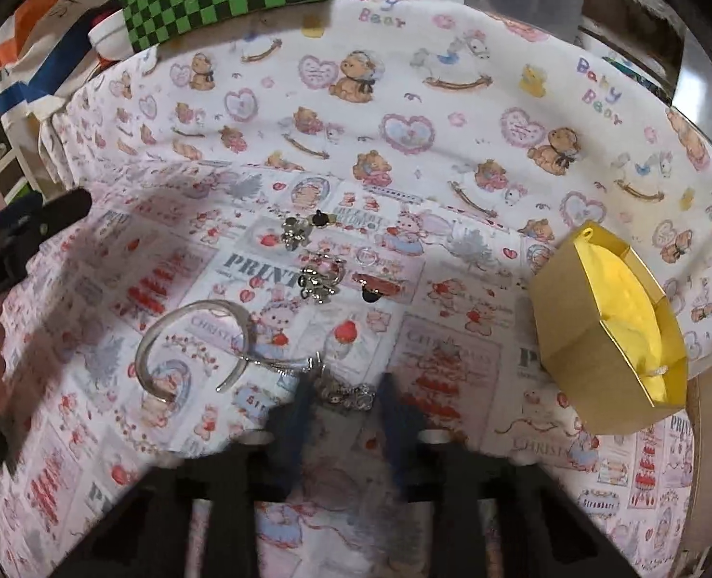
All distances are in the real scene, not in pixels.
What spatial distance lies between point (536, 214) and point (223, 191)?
0.776 ft

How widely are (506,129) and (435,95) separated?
4.6 centimetres

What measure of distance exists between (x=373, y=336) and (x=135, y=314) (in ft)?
0.466

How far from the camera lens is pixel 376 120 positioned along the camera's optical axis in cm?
17.0

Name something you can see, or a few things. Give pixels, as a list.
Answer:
- open yellow gift box [611,327]
- silver bangle [192,344]

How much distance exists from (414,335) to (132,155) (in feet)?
1.325

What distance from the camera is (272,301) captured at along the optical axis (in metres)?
0.149

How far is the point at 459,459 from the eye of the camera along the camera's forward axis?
0.063 metres

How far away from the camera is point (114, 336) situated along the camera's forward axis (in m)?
0.132

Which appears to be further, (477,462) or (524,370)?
(524,370)

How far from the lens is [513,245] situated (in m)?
0.181

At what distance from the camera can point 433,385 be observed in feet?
0.405

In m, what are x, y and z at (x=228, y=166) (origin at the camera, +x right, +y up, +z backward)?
(-0.115, 0.113, -0.234)

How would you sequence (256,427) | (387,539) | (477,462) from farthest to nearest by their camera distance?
1. (256,427)
2. (387,539)
3. (477,462)

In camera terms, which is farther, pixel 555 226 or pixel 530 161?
pixel 555 226

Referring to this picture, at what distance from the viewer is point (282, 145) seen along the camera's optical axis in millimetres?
212

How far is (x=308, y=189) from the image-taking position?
0.687ft

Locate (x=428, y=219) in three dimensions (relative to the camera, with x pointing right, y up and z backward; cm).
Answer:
(4.8, 4.7, -18.9)
